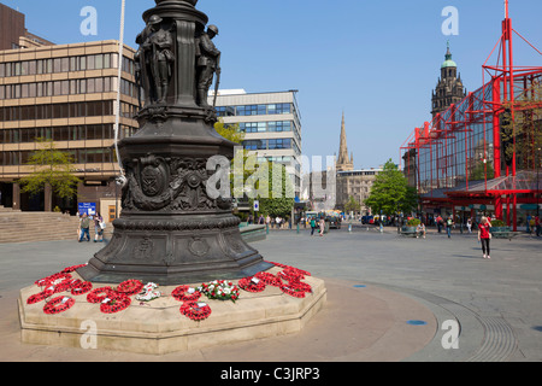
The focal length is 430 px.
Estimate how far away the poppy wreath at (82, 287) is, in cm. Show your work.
Opposite edges: (71, 286), (92, 286)
Actual size ≈ 35.5 cm
Size in the image = 92 - 71 = 21 px
Distance = focal length * actual size / size in the image = 430 * 35.5 / 21 = 726.9 cm
